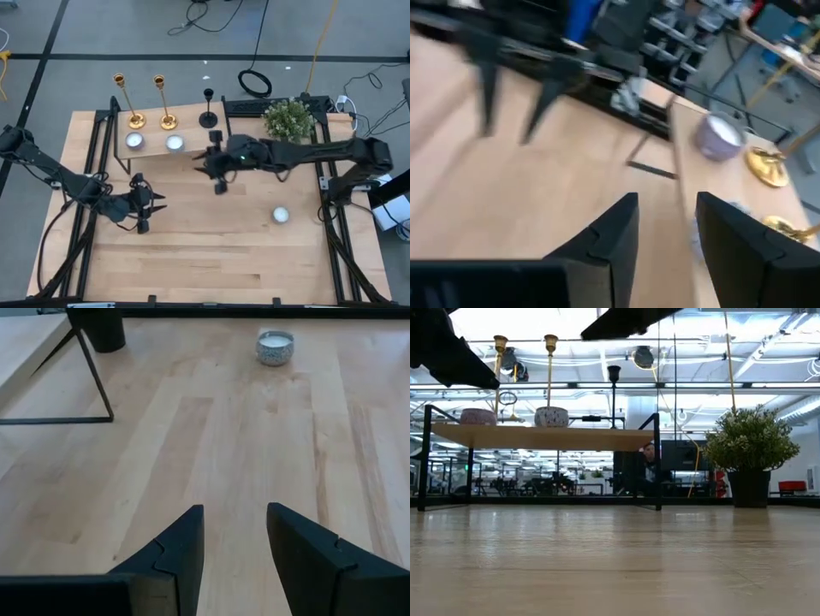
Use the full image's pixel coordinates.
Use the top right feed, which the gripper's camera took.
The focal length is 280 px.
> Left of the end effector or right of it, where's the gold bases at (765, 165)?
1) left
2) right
2) right
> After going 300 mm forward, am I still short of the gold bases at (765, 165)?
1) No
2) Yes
1) No
